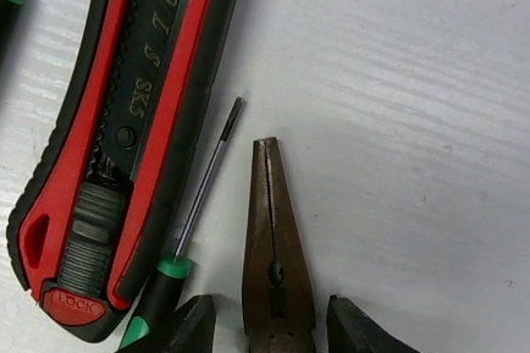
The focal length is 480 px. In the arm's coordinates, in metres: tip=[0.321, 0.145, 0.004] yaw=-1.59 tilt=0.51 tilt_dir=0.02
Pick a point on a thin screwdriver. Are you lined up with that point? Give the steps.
Thin screwdriver: at (171, 269)
Where the gripper would land: (268, 307)
Error right in the image ≈ -0.026 m
Error up in the image ≈ 0.016 m
Image right, in the arm's axes = (cos(yaw), sin(yaw)) = (cos(-1.59), sin(-1.59)) = (-0.019, -1.000)
Image up, in the arm's axes = (-sin(yaw), cos(yaw)) = (1.000, -0.019)
Move = error right · image right + error up · image up = -0.026 · (-0.019, -1.000) + 0.016 · (1.000, -0.019) = (0.016, 0.026) m
Target = tip + move = (0.321, 0.145) + (0.016, 0.026) = (0.337, 0.171) m
Length of the move = √(0.016² + 0.026²) = 0.031 m
Lined up (within 0.02 m)? 0.031 ≥ 0.02, so no
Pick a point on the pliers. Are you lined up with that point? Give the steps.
Pliers: at (275, 242)
Where the gripper would land: (268, 307)
Error right in the image ≈ 0.003 m
Error up in the image ≈ 0.024 m
Image right, in the arm's axes = (cos(yaw), sin(yaw)) = (cos(-1.59), sin(-1.59)) = (-0.019, -1.000)
Image up, in the arm's axes = (-sin(yaw), cos(yaw)) = (1.000, -0.019)
Move = error right · image right + error up · image up = 0.003 · (-0.019, -1.000) + 0.024 · (1.000, -0.019) = (0.024, -0.003) m
Target = tip + move = (0.321, 0.145) + (0.024, -0.003) = (0.345, 0.142) m
Length of the move = √(0.024² + (-0.003)²) = 0.024 m
Lined up (within 0.02 m)? 0.024 ≥ 0.02, so no
